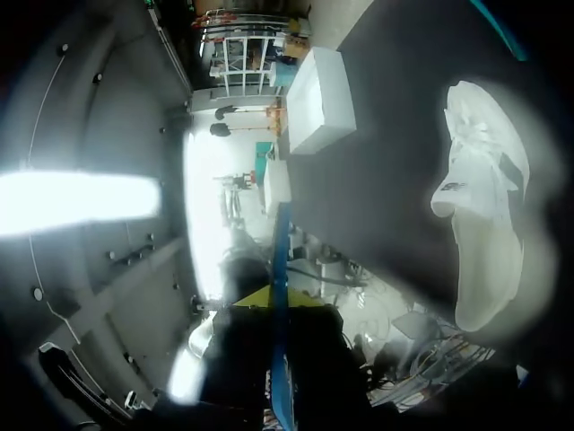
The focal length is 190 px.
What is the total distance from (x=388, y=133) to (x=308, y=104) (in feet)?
0.918

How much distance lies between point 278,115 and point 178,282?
5.098m

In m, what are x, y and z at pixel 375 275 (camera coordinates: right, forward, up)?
(0.245, 0.433, -0.149)

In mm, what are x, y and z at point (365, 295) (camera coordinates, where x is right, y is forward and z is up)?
(849, 1659, -785)

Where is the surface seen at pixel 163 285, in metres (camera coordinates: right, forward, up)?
(-2.383, 3.139, -1.362)

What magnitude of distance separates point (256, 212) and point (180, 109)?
10.833 feet

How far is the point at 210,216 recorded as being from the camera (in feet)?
14.202

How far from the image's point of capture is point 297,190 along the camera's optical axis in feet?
3.667

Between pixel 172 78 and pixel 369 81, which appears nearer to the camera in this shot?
pixel 369 81

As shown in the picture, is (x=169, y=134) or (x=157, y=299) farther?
(x=169, y=134)

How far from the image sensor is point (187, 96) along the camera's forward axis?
3845 mm

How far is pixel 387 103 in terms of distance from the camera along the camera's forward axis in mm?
307

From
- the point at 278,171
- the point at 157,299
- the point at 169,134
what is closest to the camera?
the point at 278,171

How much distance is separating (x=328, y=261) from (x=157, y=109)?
4.074 m

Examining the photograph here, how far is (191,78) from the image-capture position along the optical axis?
3.626 m

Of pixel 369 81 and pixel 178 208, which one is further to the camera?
pixel 178 208

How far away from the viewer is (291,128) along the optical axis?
711mm

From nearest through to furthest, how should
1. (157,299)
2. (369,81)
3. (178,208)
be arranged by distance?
(369,81) < (157,299) < (178,208)

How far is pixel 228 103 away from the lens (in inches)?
168.09

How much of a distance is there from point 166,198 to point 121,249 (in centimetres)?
188.1

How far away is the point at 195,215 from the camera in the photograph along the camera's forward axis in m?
4.246

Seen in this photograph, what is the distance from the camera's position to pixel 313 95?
45.7 cm

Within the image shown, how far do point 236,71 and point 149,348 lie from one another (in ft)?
18.565
